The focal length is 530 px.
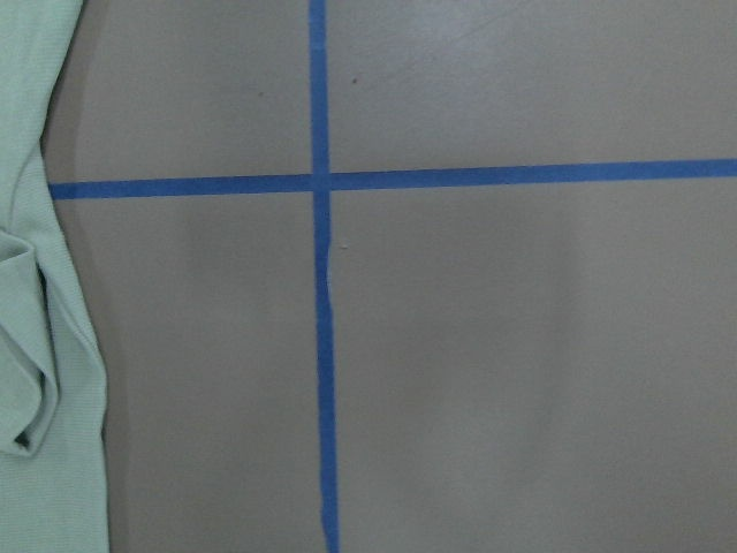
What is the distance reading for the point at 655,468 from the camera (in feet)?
0.957

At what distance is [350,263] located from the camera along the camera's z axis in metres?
0.302

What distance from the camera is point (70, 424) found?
0.305 m

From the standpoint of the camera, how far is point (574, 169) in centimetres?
29.7

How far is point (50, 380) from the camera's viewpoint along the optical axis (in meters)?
0.306

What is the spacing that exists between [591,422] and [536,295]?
76 millimetres

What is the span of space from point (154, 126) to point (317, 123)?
3.74 inches

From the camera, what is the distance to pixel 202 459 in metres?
0.305

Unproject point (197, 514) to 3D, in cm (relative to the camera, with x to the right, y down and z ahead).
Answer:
(-9.8, 13.7, 30.4)

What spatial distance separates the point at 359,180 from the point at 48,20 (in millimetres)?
205

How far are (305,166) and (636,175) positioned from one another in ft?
0.606

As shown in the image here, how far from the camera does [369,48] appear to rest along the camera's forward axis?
0.304 metres

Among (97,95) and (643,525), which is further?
(97,95)

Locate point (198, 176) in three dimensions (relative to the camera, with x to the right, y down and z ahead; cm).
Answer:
(-9.9, -5.7, 30.8)

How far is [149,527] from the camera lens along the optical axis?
0.305 metres

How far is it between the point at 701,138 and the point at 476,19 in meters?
0.142

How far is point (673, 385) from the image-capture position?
0.292m

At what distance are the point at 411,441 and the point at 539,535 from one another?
8.7 cm

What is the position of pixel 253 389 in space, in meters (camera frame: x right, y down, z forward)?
(-0.066, 0.066, 0.304)
